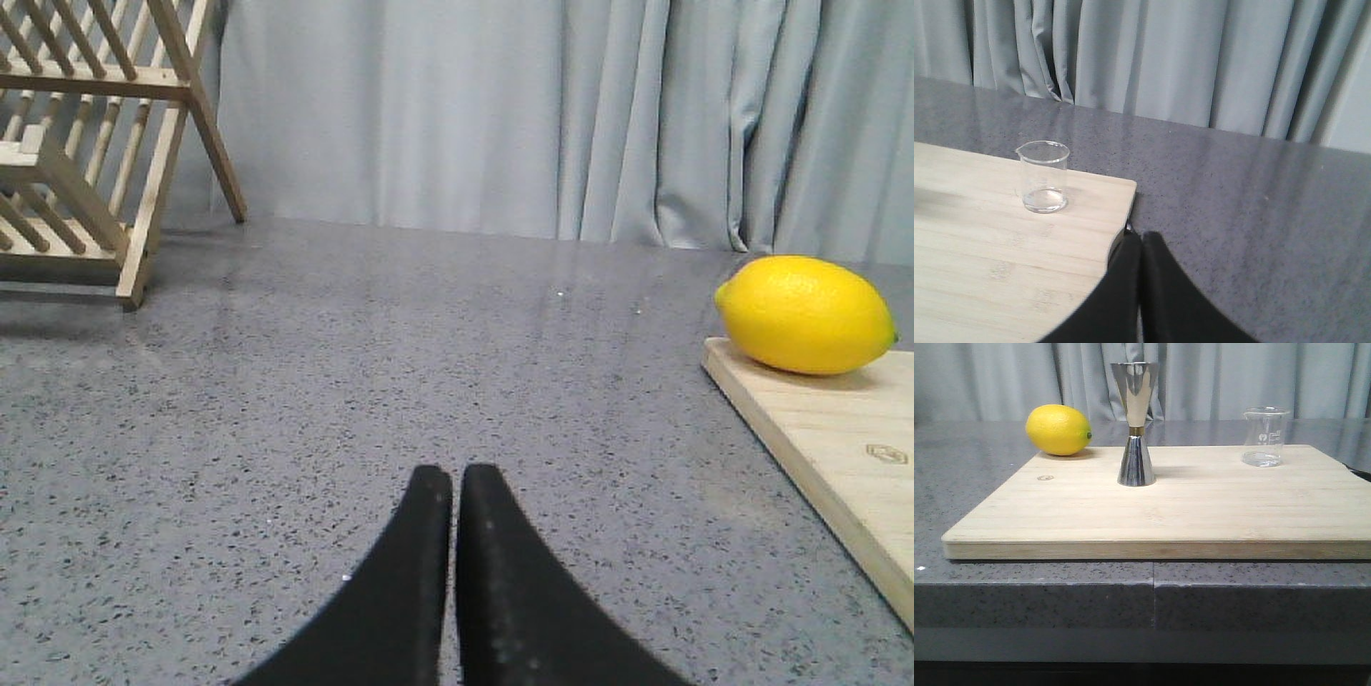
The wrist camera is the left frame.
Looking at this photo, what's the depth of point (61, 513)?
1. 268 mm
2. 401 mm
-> 1
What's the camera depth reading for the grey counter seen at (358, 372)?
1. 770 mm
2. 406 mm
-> 2
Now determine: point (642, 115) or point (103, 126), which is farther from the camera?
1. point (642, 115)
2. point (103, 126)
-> 1
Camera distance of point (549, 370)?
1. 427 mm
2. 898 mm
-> 1
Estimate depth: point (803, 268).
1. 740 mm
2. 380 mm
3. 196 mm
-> 2
